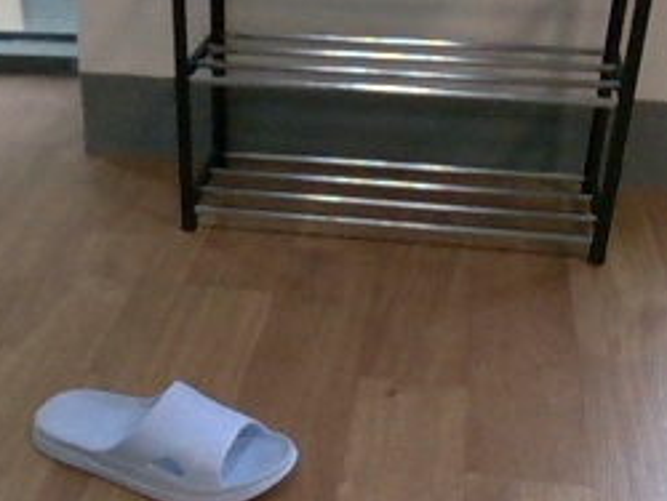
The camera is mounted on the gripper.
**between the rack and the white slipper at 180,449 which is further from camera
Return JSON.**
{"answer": "rack"}

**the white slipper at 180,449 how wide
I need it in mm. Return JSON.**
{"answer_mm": 100}

